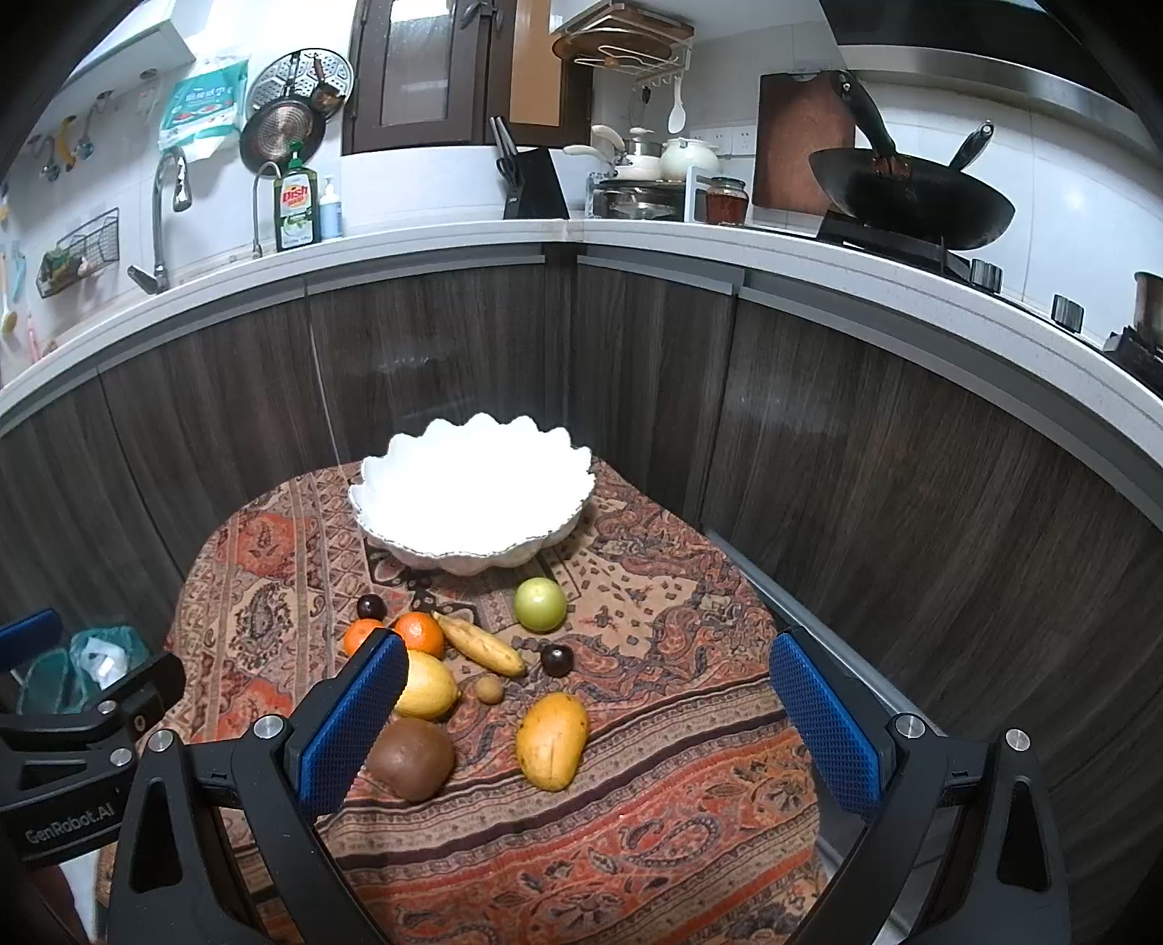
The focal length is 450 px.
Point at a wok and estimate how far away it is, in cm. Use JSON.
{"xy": [908, 195], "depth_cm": 33.8}
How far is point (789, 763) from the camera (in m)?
0.279
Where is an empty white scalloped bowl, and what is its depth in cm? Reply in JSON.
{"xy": [473, 501], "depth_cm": 55.0}
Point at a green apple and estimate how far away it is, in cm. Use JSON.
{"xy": [540, 603], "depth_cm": 38.2}
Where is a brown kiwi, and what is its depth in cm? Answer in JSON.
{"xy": [410, 759], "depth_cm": 24.3}
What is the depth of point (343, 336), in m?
0.582
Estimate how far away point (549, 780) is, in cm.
26.2
